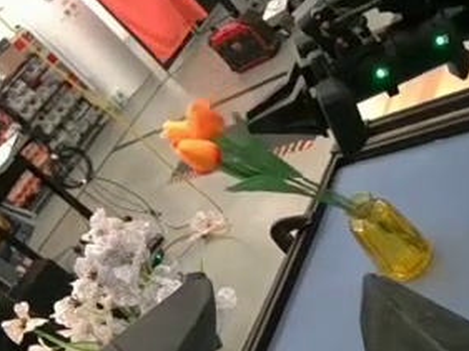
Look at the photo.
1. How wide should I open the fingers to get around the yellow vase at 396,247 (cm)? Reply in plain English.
The width of the yellow vase at 396,247 is 5.8 centimetres.
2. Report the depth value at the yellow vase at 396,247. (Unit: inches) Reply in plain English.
The depth of the yellow vase at 396,247 is 23.7 inches.
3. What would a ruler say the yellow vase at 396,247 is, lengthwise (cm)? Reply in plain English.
Tip to tip, the yellow vase at 396,247 measures about 11.1 centimetres.
